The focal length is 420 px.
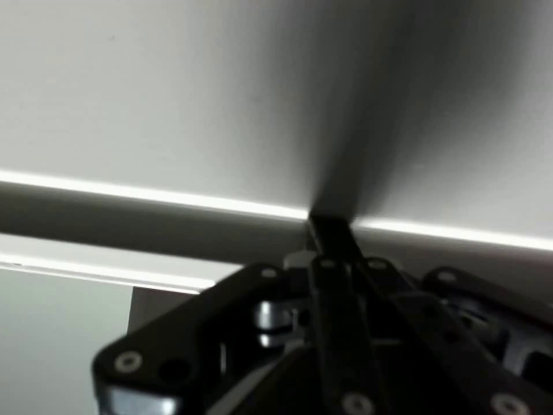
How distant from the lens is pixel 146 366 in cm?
8.8

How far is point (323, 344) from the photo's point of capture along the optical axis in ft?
0.295

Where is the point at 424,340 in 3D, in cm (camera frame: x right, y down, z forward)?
(3.1, 2.8, 9.2)

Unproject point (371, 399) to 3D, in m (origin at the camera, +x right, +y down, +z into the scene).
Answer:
(0.016, 0.033, 0.074)

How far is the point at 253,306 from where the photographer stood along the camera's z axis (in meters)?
0.115

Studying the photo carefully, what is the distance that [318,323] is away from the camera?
0.097 metres

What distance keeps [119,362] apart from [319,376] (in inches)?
1.67

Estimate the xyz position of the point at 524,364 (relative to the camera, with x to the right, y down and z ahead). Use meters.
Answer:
(0.060, 0.038, 0.107)

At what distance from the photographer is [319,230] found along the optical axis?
0.537 feet

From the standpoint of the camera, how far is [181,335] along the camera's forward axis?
0.098 metres

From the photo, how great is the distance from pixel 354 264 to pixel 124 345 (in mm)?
74

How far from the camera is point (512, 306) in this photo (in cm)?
11.2

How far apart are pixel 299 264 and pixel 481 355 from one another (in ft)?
0.199

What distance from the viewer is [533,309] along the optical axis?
4.37 inches

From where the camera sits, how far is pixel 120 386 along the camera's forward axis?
0.269 feet
